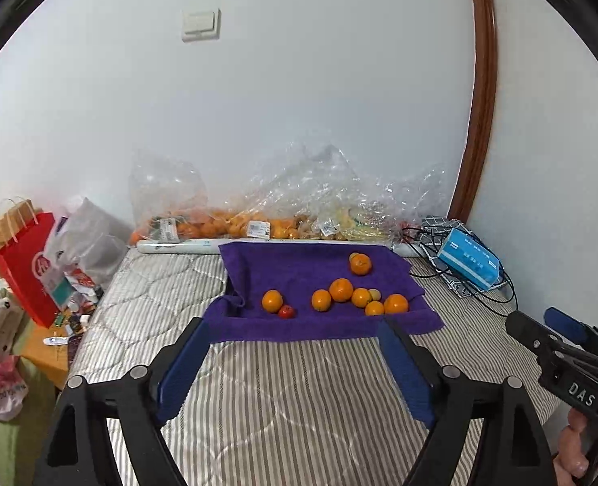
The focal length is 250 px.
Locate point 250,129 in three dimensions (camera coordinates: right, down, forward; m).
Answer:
(-0.111, -0.267, 0.535)

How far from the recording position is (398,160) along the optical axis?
633 mm

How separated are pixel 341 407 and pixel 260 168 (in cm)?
49.3

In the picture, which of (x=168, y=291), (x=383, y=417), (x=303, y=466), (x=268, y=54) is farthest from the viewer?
(x=268, y=54)

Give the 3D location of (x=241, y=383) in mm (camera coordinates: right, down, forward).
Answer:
(-73, 180, 277)

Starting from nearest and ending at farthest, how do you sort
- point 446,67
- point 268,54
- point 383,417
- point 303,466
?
point 303,466
point 383,417
point 268,54
point 446,67

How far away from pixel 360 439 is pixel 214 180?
60.1cm

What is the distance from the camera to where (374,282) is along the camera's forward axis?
1.534ft

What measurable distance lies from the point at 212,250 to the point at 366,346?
0.358m

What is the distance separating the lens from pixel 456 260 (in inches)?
19.26

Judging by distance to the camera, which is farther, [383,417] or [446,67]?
[446,67]

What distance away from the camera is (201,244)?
498 millimetres

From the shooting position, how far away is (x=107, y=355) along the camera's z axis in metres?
0.266

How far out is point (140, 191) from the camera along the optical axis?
37.0 centimetres

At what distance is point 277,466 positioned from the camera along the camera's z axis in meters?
0.186

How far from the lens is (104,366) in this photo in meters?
0.248

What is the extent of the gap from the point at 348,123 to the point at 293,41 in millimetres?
247

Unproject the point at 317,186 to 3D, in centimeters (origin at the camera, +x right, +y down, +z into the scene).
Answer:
(4.5, -13.5, 58.8)

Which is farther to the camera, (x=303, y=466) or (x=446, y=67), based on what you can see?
(x=446, y=67)

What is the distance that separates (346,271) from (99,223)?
59.5 centimetres

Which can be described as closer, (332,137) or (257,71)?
(257,71)

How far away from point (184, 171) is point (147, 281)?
0.224m

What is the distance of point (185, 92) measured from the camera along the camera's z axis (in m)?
0.454
